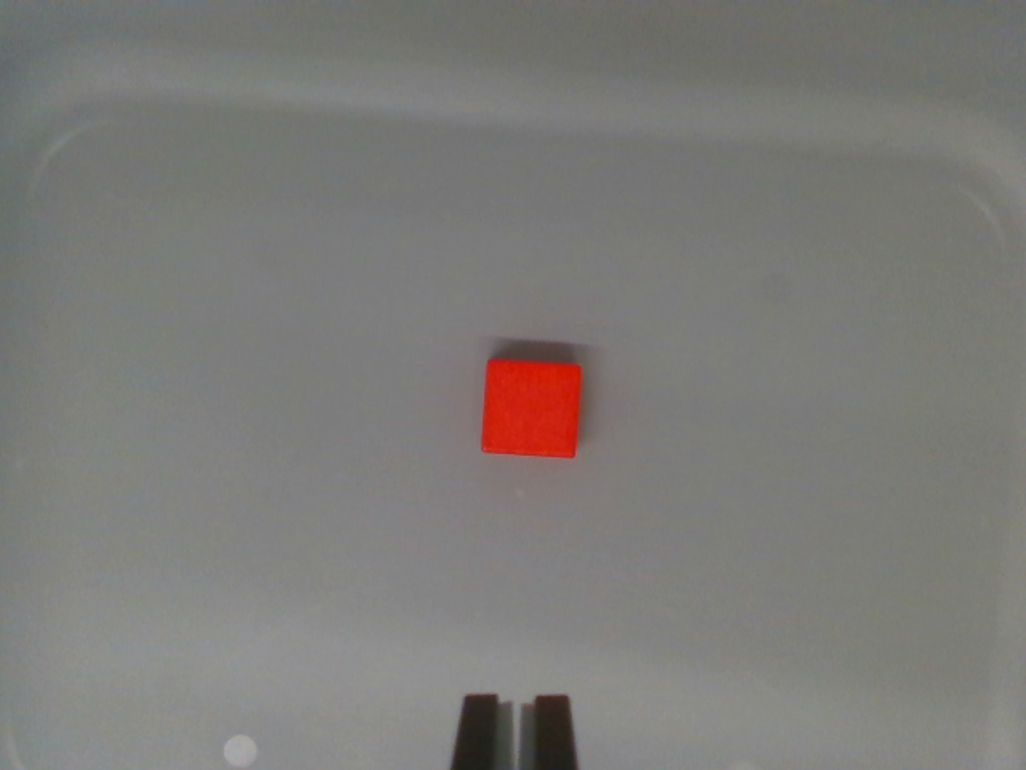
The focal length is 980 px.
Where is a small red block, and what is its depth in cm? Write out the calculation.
Pixel: (531, 408)
Opposite edges: (485, 405), (579, 411)
Size in the image = √((579 - 485)² + (411 - 405)²) = 94 px
Actual size ≈ 4.4 cm
Depth = focal length × actual size / size in the image = 980 × 4.4 / 94 = 45.9 cm
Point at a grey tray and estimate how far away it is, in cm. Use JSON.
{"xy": [64, 145], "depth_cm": 46.2}
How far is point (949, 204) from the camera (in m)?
0.476
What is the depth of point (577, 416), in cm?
45.7
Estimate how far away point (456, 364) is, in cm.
47.3
